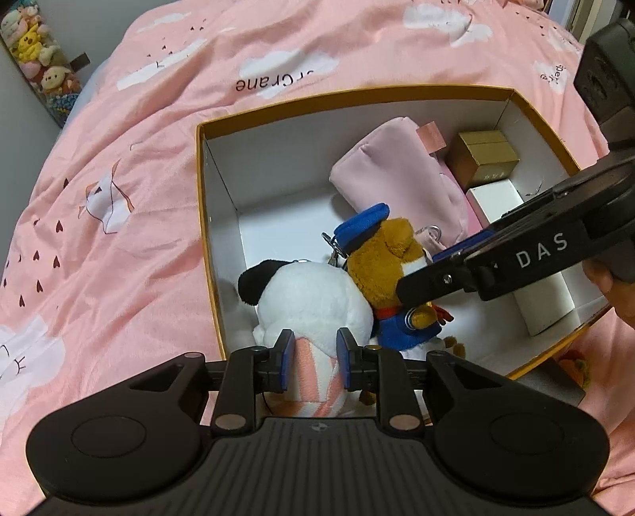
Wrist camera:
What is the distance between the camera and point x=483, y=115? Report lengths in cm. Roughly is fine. 23 cm
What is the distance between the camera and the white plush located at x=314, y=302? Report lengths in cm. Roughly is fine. 17 cm
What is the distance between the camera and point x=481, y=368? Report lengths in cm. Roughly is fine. 8 cm
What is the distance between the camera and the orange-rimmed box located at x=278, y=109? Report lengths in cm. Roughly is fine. 19 cm
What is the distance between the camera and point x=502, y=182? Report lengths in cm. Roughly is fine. 26 cm
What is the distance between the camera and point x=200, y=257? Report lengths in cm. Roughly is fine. 23 cm
